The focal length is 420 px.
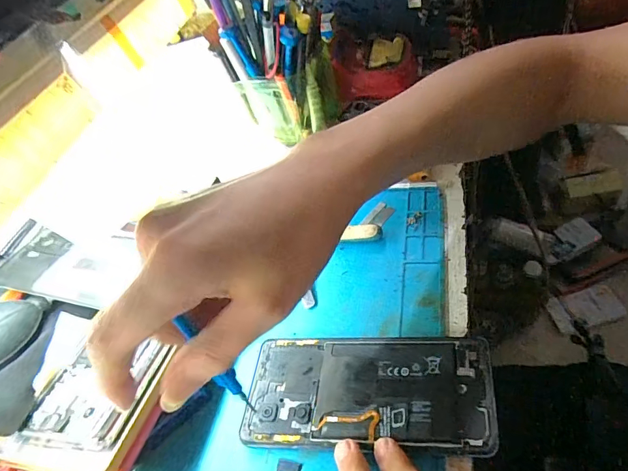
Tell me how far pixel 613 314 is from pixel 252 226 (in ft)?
3.989

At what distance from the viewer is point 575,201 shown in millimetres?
1276

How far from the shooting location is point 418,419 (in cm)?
24.7

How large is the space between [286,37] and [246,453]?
12.05 inches

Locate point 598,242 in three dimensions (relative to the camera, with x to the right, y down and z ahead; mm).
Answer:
(848, 21, 1148)

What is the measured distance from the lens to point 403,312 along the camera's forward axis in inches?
12.17

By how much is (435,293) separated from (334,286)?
0.261ft

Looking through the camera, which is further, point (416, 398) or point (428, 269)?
point (428, 269)

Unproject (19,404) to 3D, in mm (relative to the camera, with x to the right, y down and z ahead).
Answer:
(-190, 111, 300)

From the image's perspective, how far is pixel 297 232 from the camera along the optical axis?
0.672 ft

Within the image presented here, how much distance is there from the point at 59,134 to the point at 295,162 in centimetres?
16.3

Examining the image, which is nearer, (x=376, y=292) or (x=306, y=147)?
(x=306, y=147)

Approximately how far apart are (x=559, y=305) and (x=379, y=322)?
102.0cm

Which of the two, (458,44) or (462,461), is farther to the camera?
(458,44)

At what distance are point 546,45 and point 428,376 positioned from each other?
0.887 feet

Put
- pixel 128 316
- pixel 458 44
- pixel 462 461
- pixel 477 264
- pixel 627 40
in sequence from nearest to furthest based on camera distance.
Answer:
pixel 128 316 < pixel 462 461 < pixel 627 40 < pixel 458 44 < pixel 477 264

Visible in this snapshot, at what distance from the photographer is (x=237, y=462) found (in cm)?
27.2

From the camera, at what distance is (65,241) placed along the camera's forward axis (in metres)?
0.398

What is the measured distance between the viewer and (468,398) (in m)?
0.245

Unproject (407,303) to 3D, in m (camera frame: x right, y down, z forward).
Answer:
(0.072, 0.052, 0.313)

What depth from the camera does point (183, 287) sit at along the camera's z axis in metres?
0.181

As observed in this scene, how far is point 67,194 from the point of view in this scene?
411 millimetres

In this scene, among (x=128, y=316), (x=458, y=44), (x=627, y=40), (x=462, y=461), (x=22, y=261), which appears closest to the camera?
(x=128, y=316)
